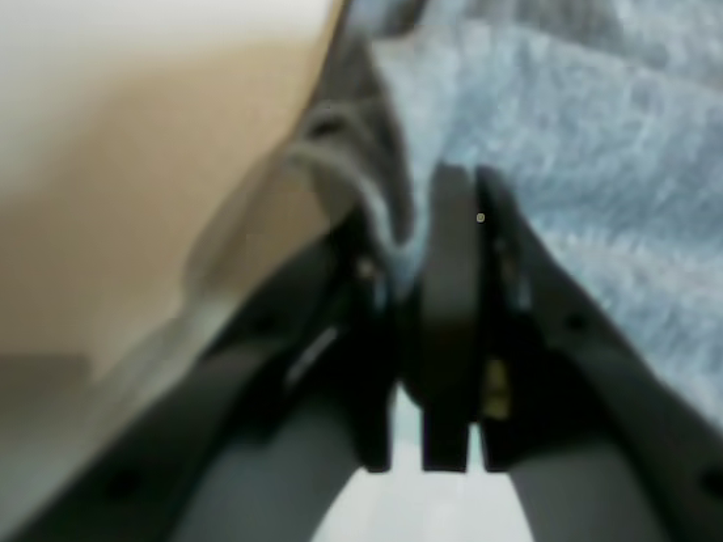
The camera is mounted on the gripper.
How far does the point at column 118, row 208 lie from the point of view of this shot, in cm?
17.6 centimeters
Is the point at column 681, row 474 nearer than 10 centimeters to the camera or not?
yes
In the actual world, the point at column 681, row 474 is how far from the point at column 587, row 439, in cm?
1.3 centimeters
